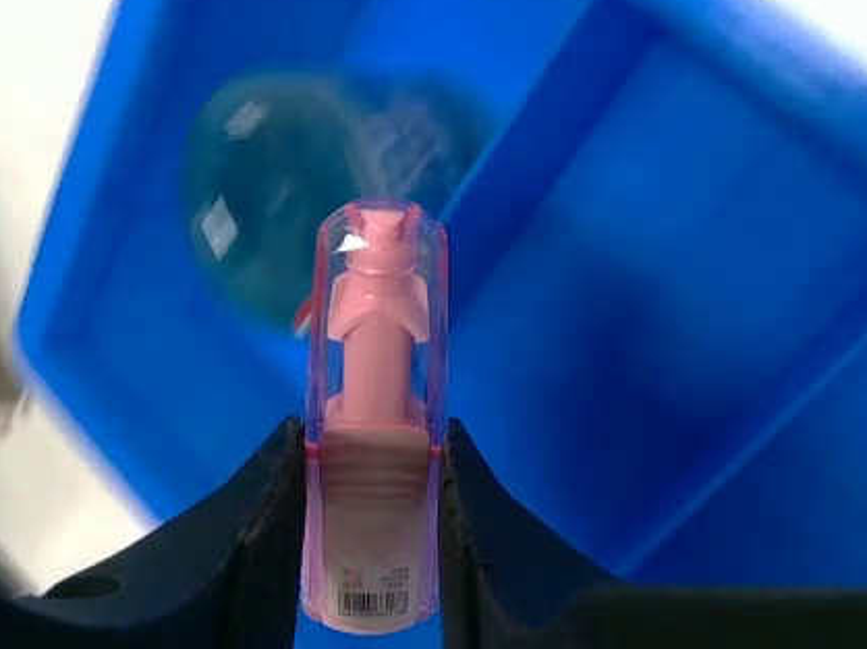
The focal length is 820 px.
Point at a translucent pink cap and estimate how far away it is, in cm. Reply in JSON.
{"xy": [376, 415], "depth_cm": 13.8}
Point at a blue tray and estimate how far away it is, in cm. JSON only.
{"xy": [764, 314], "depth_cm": 20.6}
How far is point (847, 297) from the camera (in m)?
0.195
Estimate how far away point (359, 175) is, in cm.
18.1
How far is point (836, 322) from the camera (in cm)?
19.7
